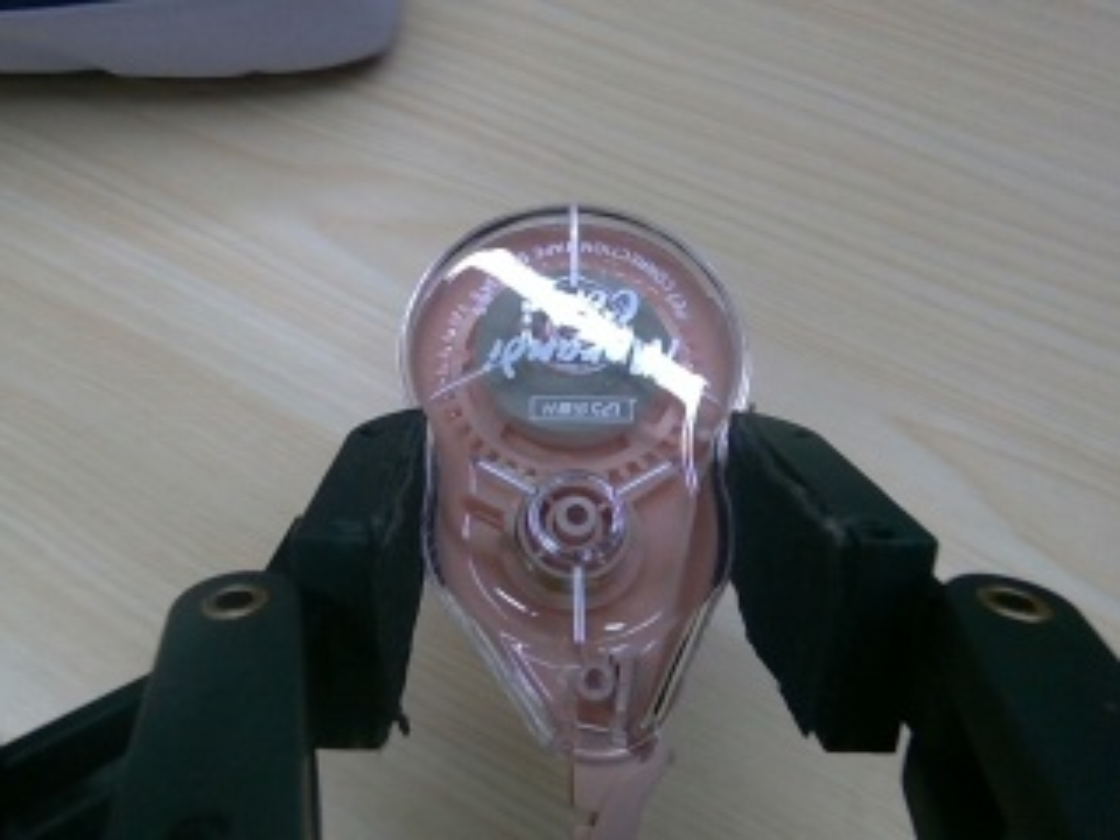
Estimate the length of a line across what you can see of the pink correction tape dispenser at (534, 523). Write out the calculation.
Real size ≈ 3.3 cm
Edges: (428, 523), (719, 523)
Size in the image = 719 − 428 = 291 px
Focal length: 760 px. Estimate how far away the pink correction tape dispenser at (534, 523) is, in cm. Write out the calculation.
Distance from the camera = focal length × real size / size in the image = 760 × 3.3 / 291 = 8.6 cm
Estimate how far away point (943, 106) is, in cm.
24.8
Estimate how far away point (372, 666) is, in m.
0.071
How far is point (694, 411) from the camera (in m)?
0.091
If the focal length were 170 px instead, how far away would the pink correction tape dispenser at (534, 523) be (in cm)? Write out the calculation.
Distance from the camera = focal length × real size / size in the image = 170 × 3.3 / 291 = 1.9 cm
